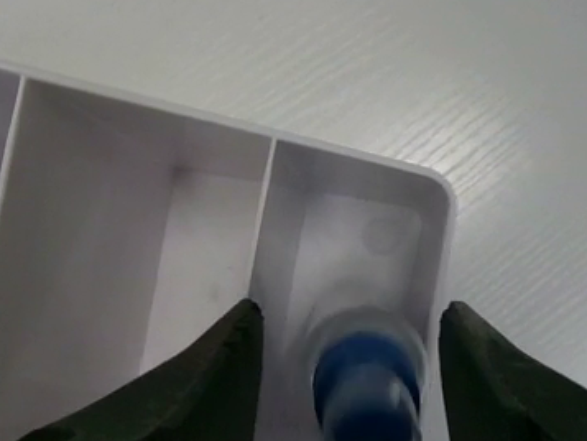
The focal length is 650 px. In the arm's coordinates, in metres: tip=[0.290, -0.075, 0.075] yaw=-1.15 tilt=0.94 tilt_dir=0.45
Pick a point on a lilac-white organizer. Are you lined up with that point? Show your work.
Lilac-white organizer: pixel (41, 236)
Spot straight below the gripper: (363, 303)
Gap right in the picture ≈ -0.069 m
Gap up in the picture ≈ 0.019 m
Picture right, in the arm's axes = (cos(yaw), sin(yaw)) = (cos(-1.15), sin(-1.15)) = (0.408, -0.913)
Picture up, in the arm's axes = (-sin(yaw), cos(yaw)) = (0.913, 0.408)
Move = gap right · picture right + gap up · picture up = -0.069 · (0.408, -0.913) + 0.019 · (0.913, 0.408) = (-0.011, 0.071) m
Target = tip + move = (0.290, -0.075) + (-0.011, 0.071) = (0.279, -0.004) m
Distance to move = √((-0.011)² + 0.071²) = 0.072 m
Lined up (within 0.02 m)? 0.072 ≥ 0.02, so no
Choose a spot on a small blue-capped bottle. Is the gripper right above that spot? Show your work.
Small blue-capped bottle: pixel (362, 438)
Spot straight below the gripper: (363, 303)
Gap right in the picture ≈ 0.003 m
Gap up in the picture ≈ -0.022 m
Picture right, in the arm's axes = (cos(yaw), sin(yaw)) = (cos(-1.15), sin(-1.15)) = (0.408, -0.913)
Picture up, in the arm's axes = (-sin(yaw), cos(yaw)) = (0.913, 0.408)
Move = gap right · picture right + gap up · picture up = 0.003 · (0.408, -0.913) + (-0.022) · (0.913, 0.408) = (-0.019, -0.012) m
Target = tip + move = (0.290, -0.075) + (-0.019, -0.012) = (0.271, -0.087) m
Distance to move = √((-0.019)² + (-0.012)²) = 0.022 m
Lined up (within 0.02 m)? 0.022 ≥ 0.02, so no
